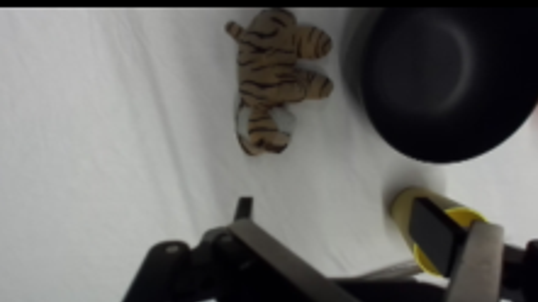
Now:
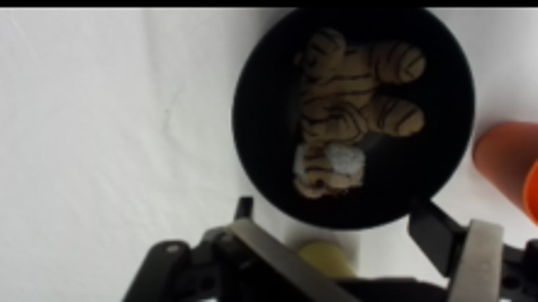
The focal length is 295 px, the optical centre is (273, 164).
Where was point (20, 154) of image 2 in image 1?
[141, 151]
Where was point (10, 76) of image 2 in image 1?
[133, 81]
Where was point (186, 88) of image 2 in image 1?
hidden
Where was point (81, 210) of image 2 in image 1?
[198, 195]
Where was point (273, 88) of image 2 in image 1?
[369, 56]
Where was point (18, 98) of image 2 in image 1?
[139, 100]
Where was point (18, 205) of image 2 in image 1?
[139, 200]
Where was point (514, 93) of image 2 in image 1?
out of view
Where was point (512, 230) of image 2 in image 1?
out of view
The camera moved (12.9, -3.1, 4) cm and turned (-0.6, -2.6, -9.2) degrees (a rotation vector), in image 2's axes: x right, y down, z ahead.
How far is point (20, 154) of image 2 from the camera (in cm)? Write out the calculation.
Same point in image 1: (141, 151)
Lens distortion: small
With the camera's turn undone = (141, 151) rotated by (0.6, 2.6, 9.2) degrees = (161, 129)
Disparity in x = 161 - 20 = 141 px
Pixels from centre = 161 - 273 = -112 px
Depth = (focal length * move right - pixels from centre * move ahead) / disparity = (295 * 12.9 - (-112) * 4) / 141 = (3805.5 - (-448)) / 141 = 4253.5 / 141 = 30.2 cm
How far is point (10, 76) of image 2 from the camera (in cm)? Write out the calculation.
Same point in image 1: (133, 81)
Lens distortion: small
With the camera's turn undone = (133, 81) rotated by (0.6, 2.6, 9.2) degrees = (164, 59)
Disparity in x = 164 - 10 = 154 px
Pixels from centre = 164 - 273 = -109 px
Depth = (focal length * move right - pixels from centre * move ahead) / disparity = (295 * 12.9 - (-109) * 4) / 154 = (3805.5 - (-436)) / 154 = 4241.5 / 154 = 27.5 cm
